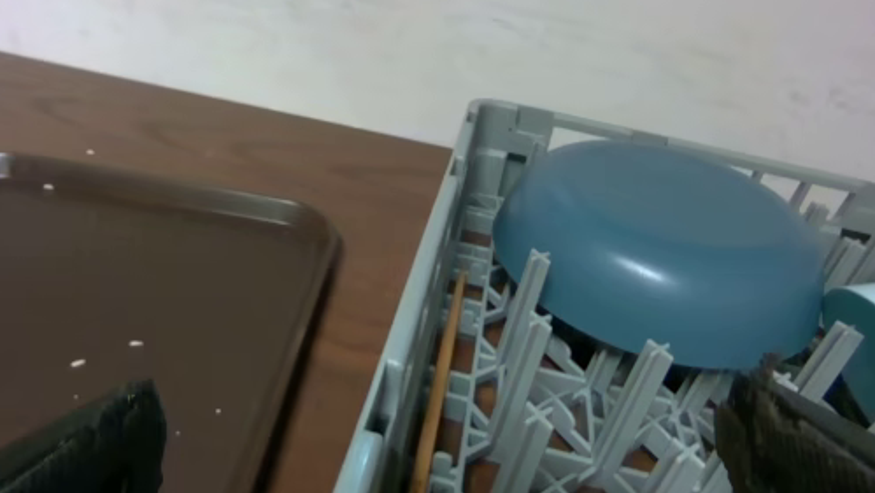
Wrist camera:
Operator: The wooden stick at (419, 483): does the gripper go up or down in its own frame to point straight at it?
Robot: down
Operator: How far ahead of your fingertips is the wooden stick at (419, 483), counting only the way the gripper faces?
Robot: 4 inches
